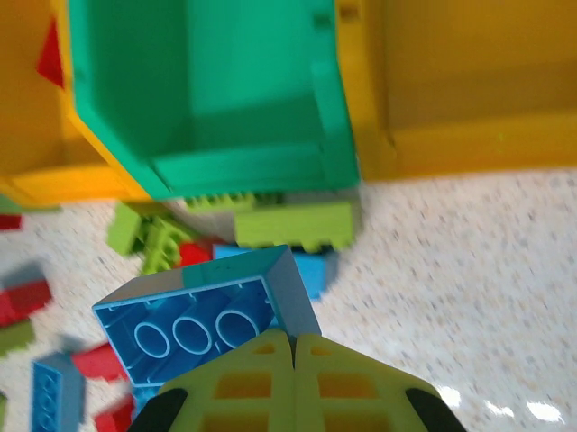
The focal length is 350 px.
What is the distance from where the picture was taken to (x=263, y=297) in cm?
9.9

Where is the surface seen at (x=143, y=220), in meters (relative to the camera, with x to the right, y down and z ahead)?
(-0.092, 0.000, 0.221)

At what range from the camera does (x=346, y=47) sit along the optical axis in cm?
11.8

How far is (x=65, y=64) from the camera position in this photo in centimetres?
16.5

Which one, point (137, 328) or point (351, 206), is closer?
point (137, 328)

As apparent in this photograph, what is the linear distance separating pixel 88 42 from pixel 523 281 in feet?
0.764

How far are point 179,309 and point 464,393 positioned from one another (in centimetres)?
16.3

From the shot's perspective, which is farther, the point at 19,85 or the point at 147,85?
the point at 19,85

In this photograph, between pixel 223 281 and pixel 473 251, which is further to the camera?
pixel 473 251

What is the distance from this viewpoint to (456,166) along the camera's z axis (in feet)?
0.494

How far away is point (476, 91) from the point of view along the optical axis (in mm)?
173

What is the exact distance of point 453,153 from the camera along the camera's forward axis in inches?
5.76

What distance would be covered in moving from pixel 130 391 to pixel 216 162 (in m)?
0.207

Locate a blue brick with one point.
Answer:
(203, 315)

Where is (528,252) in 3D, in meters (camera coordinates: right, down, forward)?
(0.117, 0.016, 0.172)

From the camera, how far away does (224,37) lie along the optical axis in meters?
0.214

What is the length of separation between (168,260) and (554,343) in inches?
8.71

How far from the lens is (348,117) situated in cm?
13.9

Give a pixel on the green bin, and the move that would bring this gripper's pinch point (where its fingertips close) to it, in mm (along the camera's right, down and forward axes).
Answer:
(207, 99), offset (-53, -110, 127)
